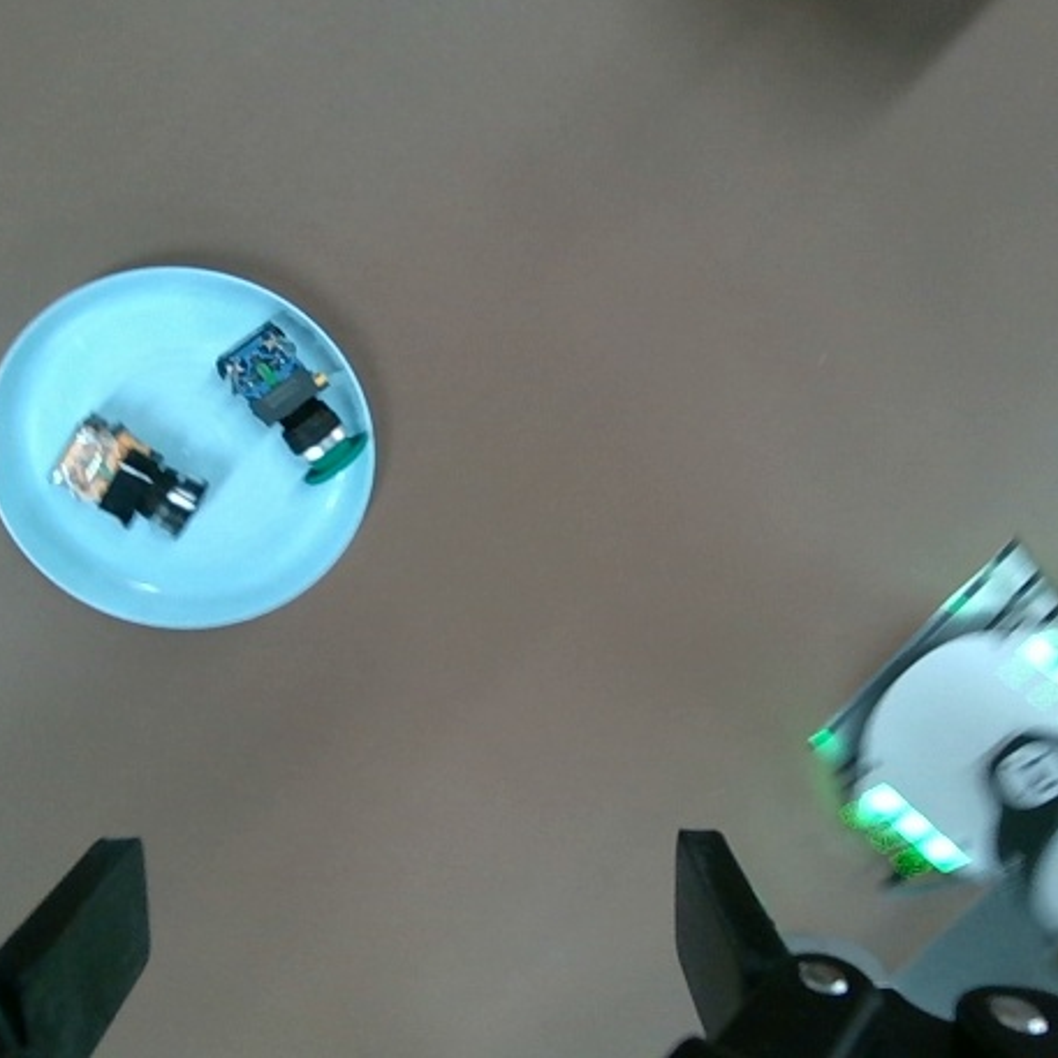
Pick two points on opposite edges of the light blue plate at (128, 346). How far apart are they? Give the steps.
True size ≈ 18.5 cm
Opposite edges: (179, 267), (179, 628)
Apparent size = 628 − 267 = 361 px
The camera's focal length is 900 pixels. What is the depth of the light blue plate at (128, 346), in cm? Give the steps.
Depth = focal length × true size ÷ apparent size = 900 × 18.5 ÷ 361 = 46.1 cm
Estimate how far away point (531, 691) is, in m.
0.556
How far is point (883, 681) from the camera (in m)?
0.620
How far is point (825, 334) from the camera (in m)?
0.522
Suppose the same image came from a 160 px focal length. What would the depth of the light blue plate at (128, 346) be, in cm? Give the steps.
Depth = focal length × true size ÷ apparent size = 160 × 18.5 ÷ 361 = 8.2 cm
